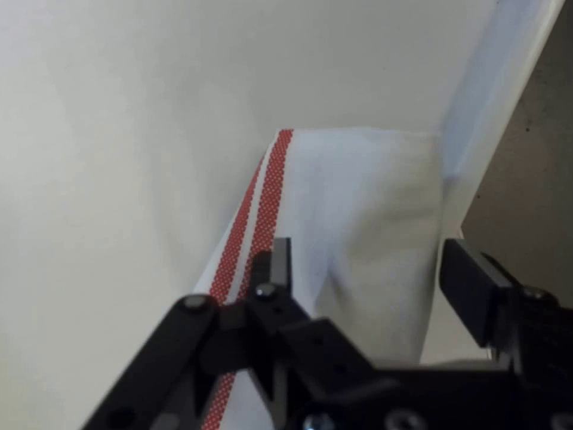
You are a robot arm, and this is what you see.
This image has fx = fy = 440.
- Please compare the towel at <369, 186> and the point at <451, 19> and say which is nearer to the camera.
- The towel at <369, 186> is nearer the lens.
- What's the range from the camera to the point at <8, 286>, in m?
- 0.250 meters.
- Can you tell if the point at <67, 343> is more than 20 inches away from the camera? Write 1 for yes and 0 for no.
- 0
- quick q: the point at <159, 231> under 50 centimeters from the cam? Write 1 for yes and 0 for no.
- 1
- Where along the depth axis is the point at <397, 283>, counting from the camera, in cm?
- Estimated at 18.0 centimeters.
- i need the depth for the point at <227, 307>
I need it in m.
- Depth: 0.125 meters.
